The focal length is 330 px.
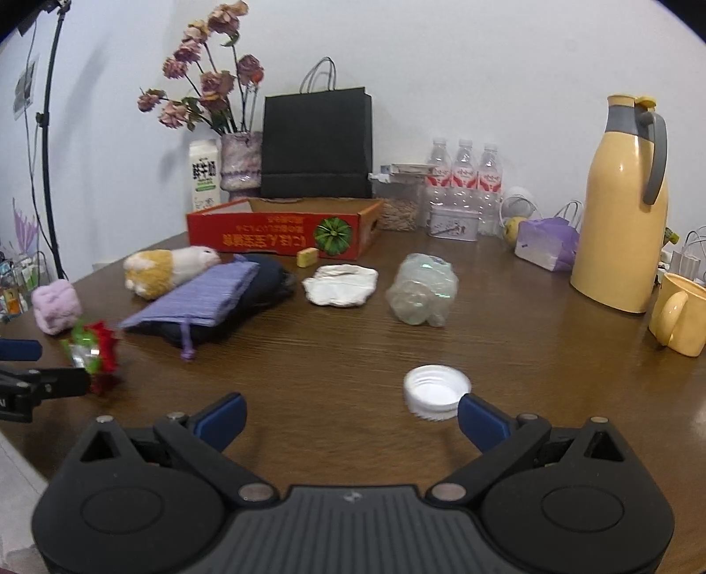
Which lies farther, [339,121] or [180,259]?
[339,121]

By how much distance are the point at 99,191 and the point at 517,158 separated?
4.752 ft

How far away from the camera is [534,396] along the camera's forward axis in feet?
0.69

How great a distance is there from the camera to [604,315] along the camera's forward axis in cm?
33.7

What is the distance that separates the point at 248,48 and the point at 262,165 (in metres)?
0.40

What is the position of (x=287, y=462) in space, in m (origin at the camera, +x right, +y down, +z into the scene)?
(-0.036, 0.078, 0.163)

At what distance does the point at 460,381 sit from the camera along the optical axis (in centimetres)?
20.1

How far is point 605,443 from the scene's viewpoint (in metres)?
0.07

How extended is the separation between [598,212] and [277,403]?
1.517ft

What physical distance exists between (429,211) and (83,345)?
2.300 feet

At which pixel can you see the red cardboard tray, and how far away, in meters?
[282,234], 0.493 meters

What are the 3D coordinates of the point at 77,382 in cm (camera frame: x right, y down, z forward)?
(-17.7, 4.1, 15.1)

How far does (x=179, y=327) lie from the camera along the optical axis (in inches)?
9.81

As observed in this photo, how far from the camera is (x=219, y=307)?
0.831 ft

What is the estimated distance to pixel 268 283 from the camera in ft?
1.03

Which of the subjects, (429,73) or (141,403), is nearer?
(141,403)

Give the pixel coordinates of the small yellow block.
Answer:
(307, 257)

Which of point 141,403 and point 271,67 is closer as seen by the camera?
point 141,403

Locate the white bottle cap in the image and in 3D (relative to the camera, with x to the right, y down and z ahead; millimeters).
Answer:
(437, 390), at (51, 44, 195)

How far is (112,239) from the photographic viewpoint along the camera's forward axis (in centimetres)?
102.3
